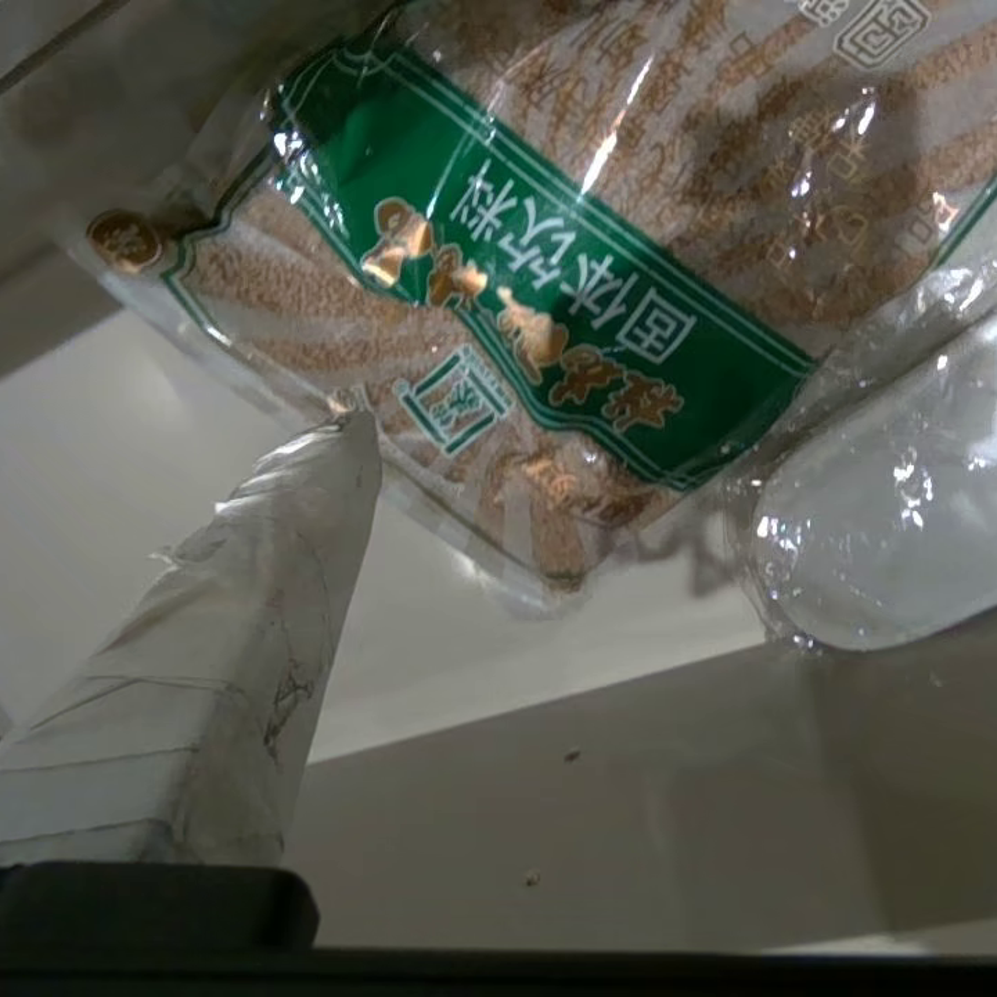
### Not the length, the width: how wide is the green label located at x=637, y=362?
5.4 centimetres

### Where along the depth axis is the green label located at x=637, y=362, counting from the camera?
27.1 centimetres

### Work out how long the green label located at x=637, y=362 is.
17.5 centimetres

